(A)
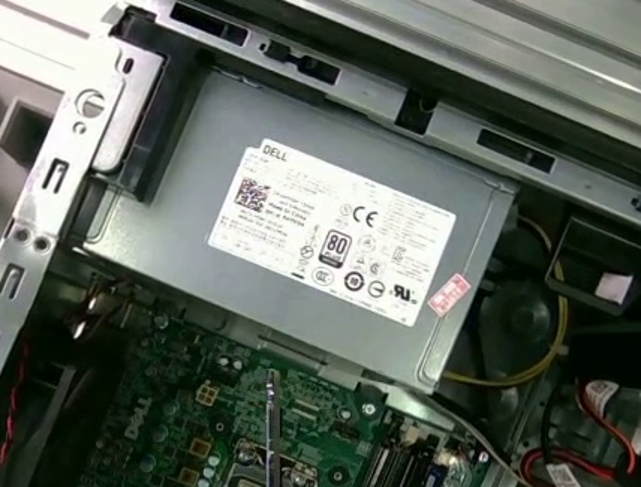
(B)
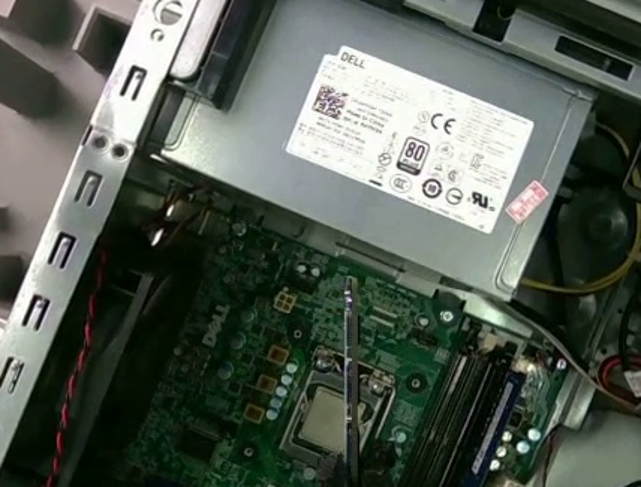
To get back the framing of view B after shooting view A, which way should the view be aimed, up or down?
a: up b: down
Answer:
b: down
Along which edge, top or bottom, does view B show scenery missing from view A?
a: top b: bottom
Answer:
b: bottom
